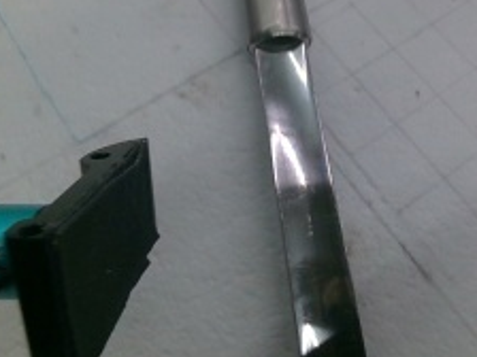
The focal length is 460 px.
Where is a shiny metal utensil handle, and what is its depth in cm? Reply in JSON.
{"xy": [329, 332], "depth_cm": 12.0}
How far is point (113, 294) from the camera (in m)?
0.08
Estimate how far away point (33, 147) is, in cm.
14.9
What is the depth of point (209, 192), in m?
0.14
